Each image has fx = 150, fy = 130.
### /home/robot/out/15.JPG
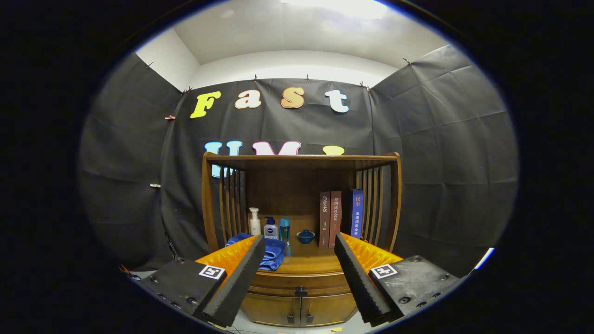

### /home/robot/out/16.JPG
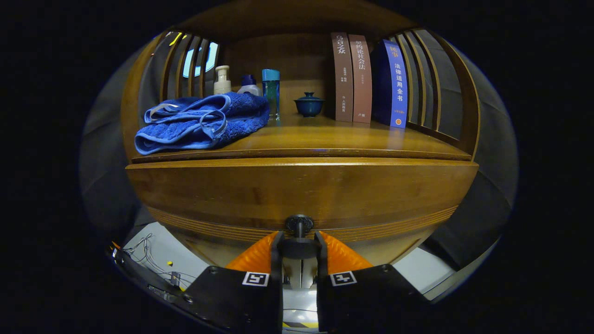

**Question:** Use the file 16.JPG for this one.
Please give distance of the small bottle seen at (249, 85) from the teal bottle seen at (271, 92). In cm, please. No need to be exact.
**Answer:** approximately 7 cm

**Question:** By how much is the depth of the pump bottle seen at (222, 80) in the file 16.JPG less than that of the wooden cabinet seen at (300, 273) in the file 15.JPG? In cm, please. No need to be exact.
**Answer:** 8 cm

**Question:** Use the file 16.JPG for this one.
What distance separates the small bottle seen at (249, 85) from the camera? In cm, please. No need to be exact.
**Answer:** approximately 29 cm

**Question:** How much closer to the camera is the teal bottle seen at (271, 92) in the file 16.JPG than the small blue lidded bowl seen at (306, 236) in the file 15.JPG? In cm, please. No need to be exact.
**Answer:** 28 cm

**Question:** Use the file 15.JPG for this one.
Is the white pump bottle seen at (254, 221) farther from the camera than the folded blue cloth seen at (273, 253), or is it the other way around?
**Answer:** the white pump bottle

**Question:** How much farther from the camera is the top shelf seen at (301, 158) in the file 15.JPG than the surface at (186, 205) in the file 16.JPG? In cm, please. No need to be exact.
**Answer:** 24 cm

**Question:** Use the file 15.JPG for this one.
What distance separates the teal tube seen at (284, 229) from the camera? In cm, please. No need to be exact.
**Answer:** approximately 56 cm

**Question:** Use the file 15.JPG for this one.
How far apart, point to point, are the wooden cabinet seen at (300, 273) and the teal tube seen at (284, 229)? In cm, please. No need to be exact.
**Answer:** approximately 24 cm

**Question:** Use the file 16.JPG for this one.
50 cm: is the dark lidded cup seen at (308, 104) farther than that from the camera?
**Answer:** nope

